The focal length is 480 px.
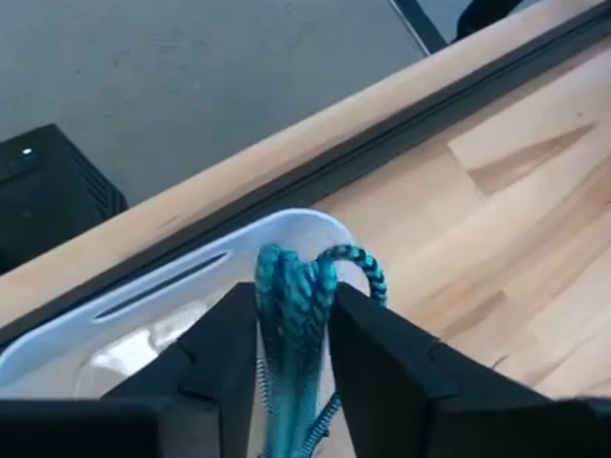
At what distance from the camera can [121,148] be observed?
103.6cm

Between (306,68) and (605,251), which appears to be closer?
(605,251)

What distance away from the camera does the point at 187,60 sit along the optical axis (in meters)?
1.126

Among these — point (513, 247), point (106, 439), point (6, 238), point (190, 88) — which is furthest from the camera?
point (190, 88)

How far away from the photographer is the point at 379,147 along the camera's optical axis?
267mm

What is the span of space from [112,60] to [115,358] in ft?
3.425

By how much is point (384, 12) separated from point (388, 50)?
11.6cm

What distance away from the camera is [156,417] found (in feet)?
0.112

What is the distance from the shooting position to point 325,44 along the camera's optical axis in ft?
4.035

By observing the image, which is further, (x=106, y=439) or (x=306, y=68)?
(x=306, y=68)

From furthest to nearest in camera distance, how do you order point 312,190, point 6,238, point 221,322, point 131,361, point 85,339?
1. point 6,238
2. point 312,190
3. point 131,361
4. point 85,339
5. point 221,322

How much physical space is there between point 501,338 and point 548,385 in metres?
0.035

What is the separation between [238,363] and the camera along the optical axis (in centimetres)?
7.1

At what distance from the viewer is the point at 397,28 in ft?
4.240

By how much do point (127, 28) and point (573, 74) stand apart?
1061 mm

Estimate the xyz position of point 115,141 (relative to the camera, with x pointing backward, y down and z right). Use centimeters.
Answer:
(-103.8, -19.9, -43.2)

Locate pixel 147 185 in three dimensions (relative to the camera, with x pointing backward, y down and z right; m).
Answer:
(-1.033, -0.097, -0.354)

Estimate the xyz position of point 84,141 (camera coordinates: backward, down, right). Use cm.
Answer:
(-101.9, -19.7, -49.7)

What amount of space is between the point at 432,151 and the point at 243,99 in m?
0.917

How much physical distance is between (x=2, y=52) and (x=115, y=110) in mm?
298

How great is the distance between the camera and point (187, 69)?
112.1cm

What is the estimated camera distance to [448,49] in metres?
0.297
